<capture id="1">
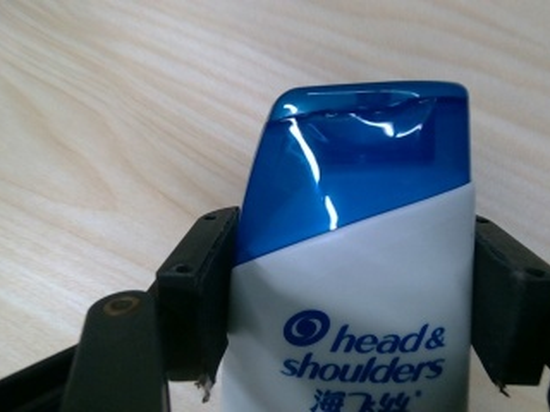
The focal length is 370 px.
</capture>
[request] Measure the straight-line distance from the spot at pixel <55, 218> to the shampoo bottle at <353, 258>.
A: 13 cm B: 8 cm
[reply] A: 13 cm
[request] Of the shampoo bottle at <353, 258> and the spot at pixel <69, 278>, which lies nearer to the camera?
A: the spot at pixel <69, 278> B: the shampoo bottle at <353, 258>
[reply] B: the shampoo bottle at <353, 258>
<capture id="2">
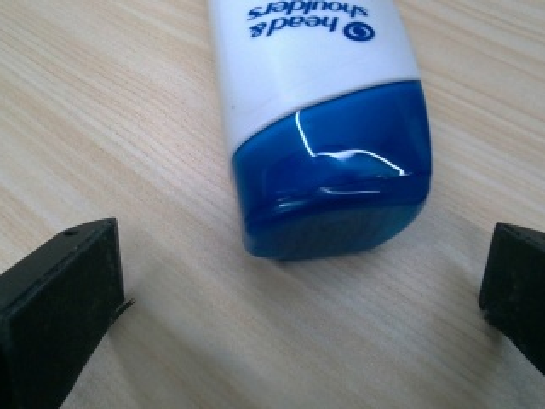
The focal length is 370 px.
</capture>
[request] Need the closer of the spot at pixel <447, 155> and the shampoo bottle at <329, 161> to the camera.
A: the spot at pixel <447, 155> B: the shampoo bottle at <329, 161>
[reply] B: the shampoo bottle at <329, 161>
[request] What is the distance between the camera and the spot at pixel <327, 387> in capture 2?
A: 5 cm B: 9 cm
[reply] B: 9 cm
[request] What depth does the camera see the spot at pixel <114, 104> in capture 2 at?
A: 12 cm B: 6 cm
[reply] A: 12 cm
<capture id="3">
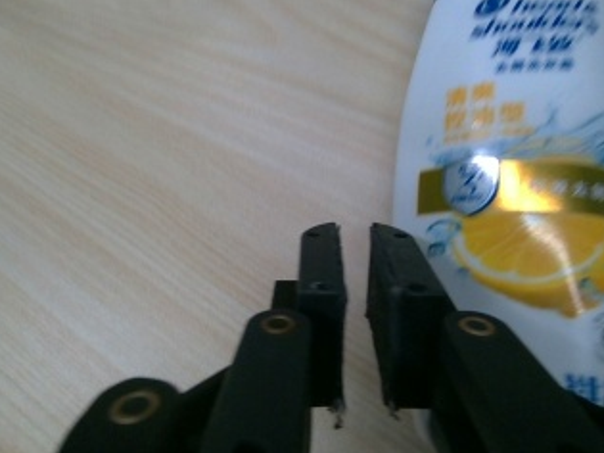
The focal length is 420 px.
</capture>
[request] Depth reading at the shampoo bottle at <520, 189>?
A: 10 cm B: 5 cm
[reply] A: 10 cm
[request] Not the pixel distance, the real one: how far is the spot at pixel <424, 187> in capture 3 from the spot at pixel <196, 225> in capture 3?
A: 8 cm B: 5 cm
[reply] A: 8 cm
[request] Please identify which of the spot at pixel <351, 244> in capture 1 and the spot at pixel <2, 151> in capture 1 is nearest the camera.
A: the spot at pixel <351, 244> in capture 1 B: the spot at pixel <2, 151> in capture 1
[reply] A: the spot at pixel <351, 244> in capture 1
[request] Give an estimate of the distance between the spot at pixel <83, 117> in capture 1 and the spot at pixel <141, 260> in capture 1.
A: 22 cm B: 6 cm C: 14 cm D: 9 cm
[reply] B: 6 cm
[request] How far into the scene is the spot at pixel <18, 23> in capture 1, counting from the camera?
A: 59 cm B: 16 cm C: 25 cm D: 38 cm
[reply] B: 16 cm
